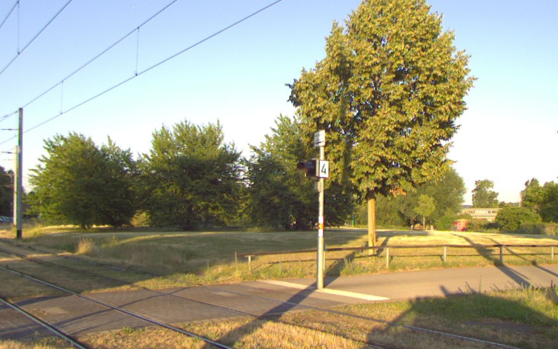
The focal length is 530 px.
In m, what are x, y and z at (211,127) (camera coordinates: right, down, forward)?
(-6.10, -4.00, 48.02)

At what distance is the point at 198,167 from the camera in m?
46.9

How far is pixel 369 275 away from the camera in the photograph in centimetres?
1457

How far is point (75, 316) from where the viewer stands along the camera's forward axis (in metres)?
8.25

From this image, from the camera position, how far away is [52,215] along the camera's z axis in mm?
45721

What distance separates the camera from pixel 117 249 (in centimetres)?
2270

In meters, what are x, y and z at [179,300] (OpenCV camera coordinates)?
(-1.94, 2.36, 10.05)

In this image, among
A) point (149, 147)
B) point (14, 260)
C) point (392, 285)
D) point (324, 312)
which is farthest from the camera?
point (149, 147)

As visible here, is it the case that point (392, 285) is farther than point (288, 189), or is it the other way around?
point (288, 189)

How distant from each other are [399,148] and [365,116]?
1.95m

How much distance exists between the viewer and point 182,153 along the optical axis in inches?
1856

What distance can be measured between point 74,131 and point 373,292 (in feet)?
141

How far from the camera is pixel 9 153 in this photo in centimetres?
3609

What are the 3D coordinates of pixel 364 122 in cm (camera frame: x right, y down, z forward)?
(324, -187, 2054)

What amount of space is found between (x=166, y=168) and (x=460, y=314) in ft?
124

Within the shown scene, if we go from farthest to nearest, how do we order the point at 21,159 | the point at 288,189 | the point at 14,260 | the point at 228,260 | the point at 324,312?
the point at 288,189 → the point at 21,159 → the point at 14,260 → the point at 228,260 → the point at 324,312

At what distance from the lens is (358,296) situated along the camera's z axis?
10.9 m

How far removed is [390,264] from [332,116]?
4.95 meters

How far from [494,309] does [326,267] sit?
6.99 metres

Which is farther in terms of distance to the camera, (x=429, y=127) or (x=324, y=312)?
(x=429, y=127)

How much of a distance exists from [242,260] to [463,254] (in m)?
9.37

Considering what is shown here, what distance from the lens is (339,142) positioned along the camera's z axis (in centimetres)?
1887

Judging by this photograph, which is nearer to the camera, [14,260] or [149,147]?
[14,260]
